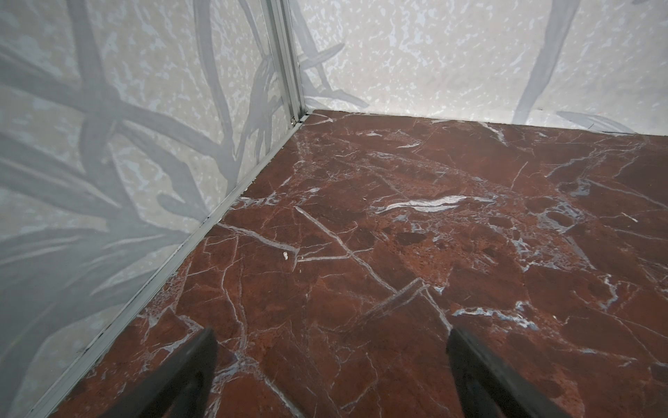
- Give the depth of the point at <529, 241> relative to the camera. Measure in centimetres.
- 21.2 cm
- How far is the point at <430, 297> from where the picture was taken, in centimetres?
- 18.7 cm
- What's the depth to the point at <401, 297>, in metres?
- 0.189 m
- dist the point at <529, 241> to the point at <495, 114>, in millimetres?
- 251 mm
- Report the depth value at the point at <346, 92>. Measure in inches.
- 17.4 in
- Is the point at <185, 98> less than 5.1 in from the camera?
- no
